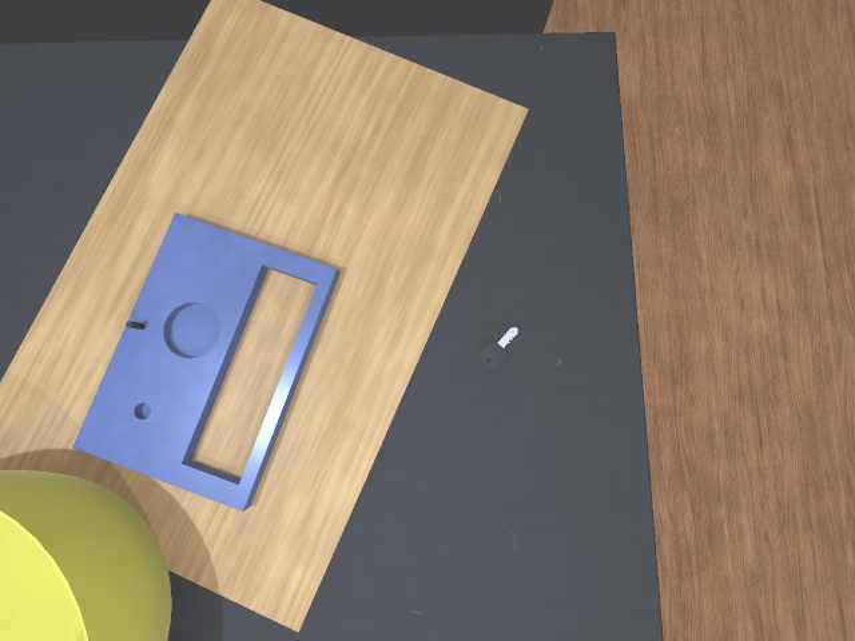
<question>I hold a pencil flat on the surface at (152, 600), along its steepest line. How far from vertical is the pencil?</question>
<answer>10°</answer>
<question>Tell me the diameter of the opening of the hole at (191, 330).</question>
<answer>4.6 cm</answer>
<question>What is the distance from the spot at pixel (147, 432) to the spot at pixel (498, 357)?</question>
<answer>28.8 cm</answer>
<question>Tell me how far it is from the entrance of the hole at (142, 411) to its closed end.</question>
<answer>0.9 cm</answer>
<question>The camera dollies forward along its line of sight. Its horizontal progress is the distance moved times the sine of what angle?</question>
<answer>7°</answer>
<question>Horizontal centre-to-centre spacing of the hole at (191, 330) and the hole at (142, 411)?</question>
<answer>7.4 cm</answer>
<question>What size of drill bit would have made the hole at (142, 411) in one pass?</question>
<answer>1.3 cm</answer>
